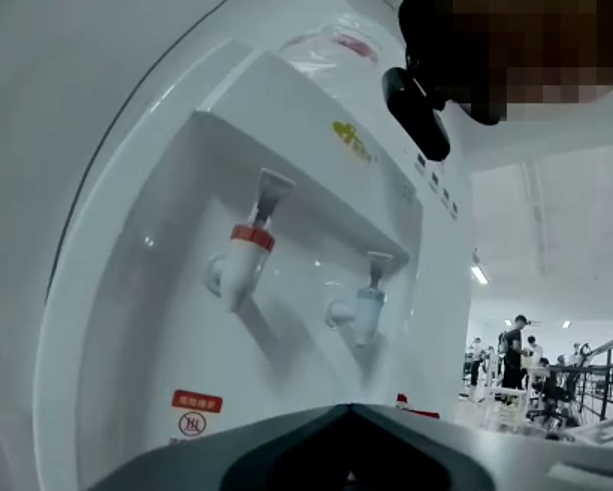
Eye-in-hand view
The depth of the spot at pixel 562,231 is 2135 mm.
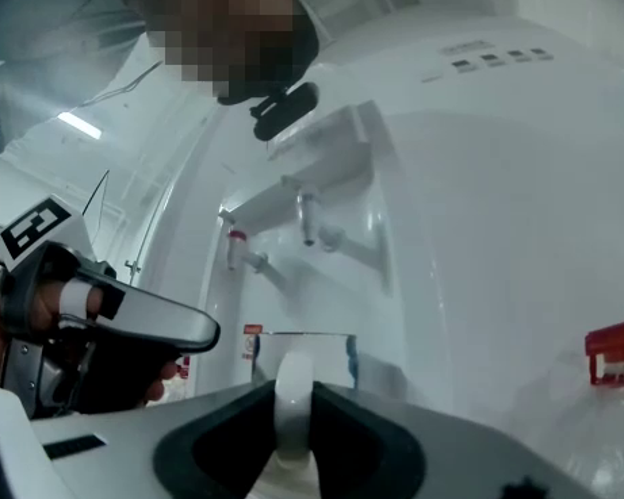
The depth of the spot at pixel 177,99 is 2178 mm.
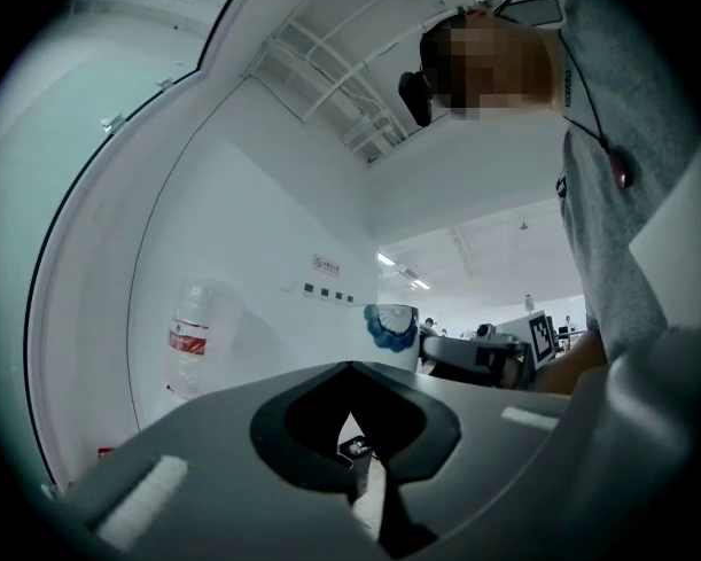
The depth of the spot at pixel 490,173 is 1060 mm.
